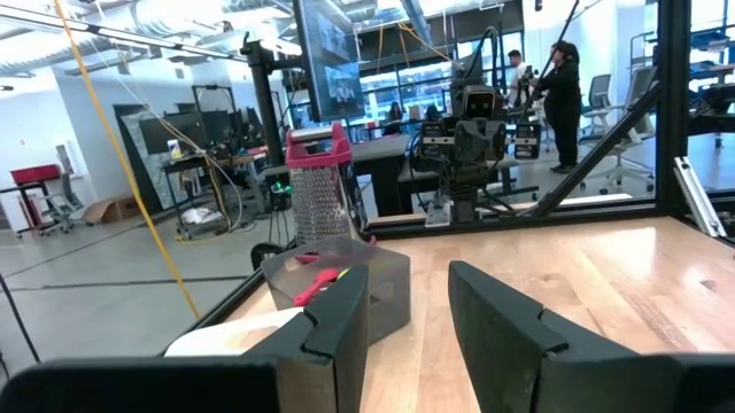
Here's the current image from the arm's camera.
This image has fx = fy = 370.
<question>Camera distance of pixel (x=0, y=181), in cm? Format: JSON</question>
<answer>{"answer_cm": 464.3}</answer>
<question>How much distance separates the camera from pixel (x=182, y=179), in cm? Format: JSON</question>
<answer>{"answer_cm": 468.6}</answer>
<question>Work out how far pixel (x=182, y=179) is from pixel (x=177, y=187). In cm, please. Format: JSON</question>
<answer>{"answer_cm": 23.3}</answer>
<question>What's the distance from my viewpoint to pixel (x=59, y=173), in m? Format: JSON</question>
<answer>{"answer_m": 4.863}</answer>
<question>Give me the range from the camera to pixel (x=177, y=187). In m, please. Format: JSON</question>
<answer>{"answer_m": 4.846}</answer>
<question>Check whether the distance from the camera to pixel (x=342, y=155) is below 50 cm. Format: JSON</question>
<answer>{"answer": false}</answer>
